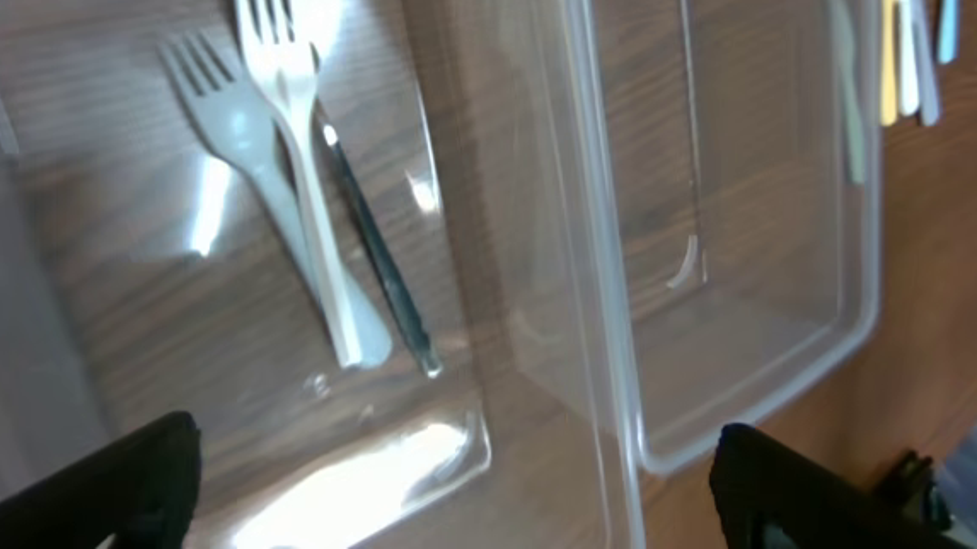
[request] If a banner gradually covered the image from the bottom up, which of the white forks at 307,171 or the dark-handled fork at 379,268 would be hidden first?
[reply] the dark-handled fork
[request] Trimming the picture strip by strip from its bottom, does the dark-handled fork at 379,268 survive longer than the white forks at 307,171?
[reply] no
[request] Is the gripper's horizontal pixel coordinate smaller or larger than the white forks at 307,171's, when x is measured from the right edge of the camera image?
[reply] smaller
